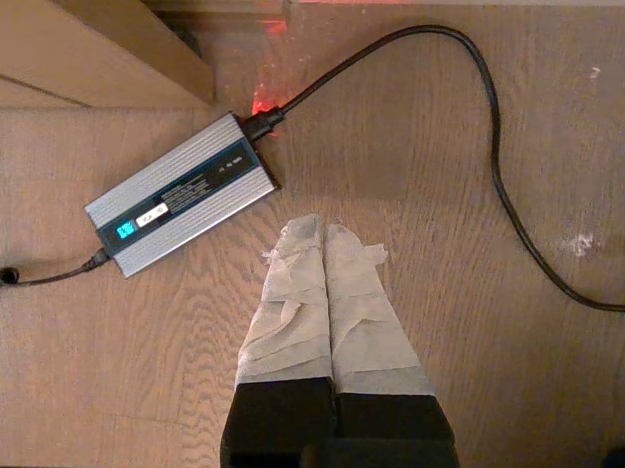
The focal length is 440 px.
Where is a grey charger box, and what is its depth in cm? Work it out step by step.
Position in the image: (208, 177)
Edge pixels: (103, 243), (254, 150)
Span in the image = √((254 − 103)² + (243 − 150)²) = 177 px
Physical span ≈ 21.8 cm
Distance = focal length × physical span ÷ span in the image = 440 × 21.8 ÷ 177 = 54.2 cm
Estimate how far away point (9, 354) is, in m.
0.64
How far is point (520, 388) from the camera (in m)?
0.55
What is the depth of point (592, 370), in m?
0.53
